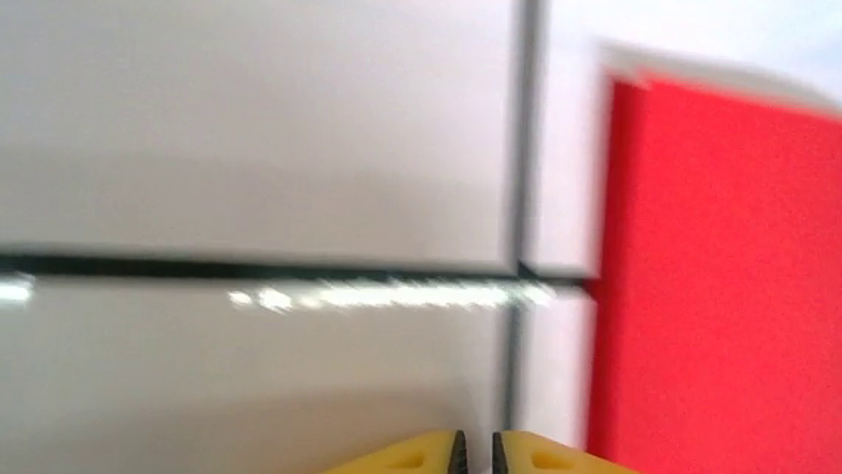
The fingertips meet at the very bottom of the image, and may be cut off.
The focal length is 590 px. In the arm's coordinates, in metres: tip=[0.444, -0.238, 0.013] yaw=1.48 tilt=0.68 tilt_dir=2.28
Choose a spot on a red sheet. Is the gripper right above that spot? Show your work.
Red sheet: pixel (736, 288)
Spot straight below the gripper: (467, 449)
Gap right in the picture: about 0.063 m
Gap up in the picture: about 0.025 m
Picture right, in the arm's axes = (cos(yaw), sin(yaw)) = (cos(1.48), sin(1.48)) = (0.091, 0.996)
Picture up, in the arm's axes = (-sin(yaw), cos(yaw)) = (-0.996, 0.091)
Move = gap right * picture right + gap up * picture up = 0.063 * (0.091, 0.996) + 0.025 * (-0.996, 0.091) = (-0.019, 0.065) m
Goal = tip + move = (0.444, -0.238) + (-0.019, 0.065) = (0.425, -0.173) m
Distance to move = sqrt((-0.019)^2 + 0.065^2) = 0.068 m
Lined up (within 0.02 m)? 0.068 >= 0.02, so no
